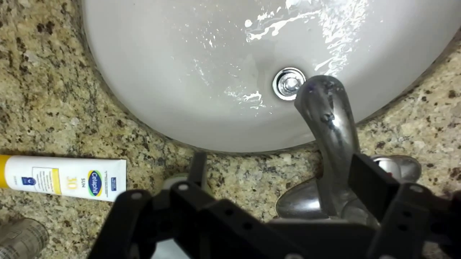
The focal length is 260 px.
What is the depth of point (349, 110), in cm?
21.1
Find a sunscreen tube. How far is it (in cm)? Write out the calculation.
Pixel: (74, 178)
Edges: (62, 195), (63, 157)
Size in pixels = √((63 - 62)² + (195 - 157)²) = 38 px
Real size ≈ 4.5 cm
Depth = focal length · real size / size in pixels = 260 · 4.5 / 38 = 30.8 cm
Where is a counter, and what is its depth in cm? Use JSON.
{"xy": [61, 118], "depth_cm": 30.6}
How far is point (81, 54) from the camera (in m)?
0.285
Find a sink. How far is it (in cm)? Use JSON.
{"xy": [162, 72], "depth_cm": 29.3}
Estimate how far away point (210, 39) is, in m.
0.281
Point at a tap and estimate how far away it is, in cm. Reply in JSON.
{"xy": [333, 130], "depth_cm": 21.0}
